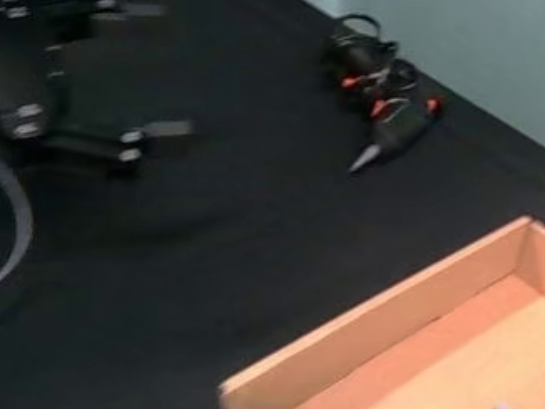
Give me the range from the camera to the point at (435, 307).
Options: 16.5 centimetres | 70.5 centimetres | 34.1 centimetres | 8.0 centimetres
34.1 centimetres

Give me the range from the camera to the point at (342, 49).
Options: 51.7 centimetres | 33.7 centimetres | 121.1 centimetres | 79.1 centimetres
51.7 centimetres

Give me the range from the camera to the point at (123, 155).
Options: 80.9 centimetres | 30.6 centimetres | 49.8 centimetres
30.6 centimetres

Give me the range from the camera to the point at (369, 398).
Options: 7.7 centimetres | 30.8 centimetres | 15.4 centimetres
30.8 centimetres

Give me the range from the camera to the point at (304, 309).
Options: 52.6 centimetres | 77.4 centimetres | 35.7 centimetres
35.7 centimetres

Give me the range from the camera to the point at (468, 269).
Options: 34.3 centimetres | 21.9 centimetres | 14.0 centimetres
34.3 centimetres

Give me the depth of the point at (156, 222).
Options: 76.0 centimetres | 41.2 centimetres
41.2 centimetres

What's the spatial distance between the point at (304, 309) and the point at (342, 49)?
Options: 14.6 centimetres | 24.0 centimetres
24.0 centimetres

